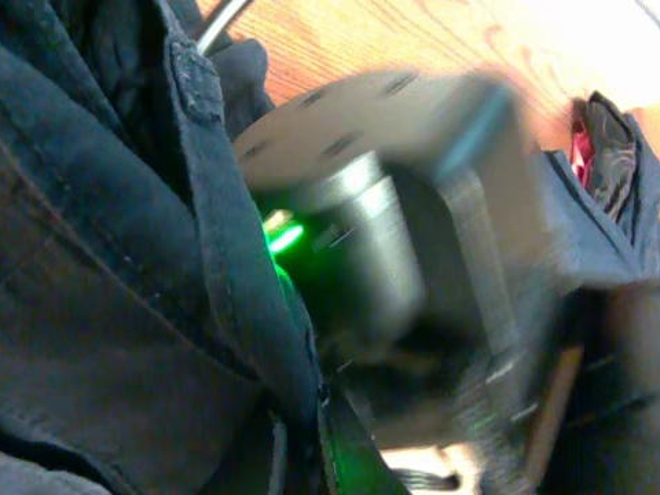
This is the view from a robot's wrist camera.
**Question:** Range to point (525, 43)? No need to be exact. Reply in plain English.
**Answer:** That's 634 millimeters.

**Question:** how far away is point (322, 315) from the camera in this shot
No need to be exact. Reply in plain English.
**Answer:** Estimated at 113 millimeters.

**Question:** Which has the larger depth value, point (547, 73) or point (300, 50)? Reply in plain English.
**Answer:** Point (547, 73) is more distant.

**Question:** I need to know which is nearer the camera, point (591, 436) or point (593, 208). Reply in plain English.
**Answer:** Point (591, 436) is closer to the camera.

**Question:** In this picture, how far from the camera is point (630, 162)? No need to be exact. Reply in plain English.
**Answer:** Point (630, 162) sits about 677 millimeters away.

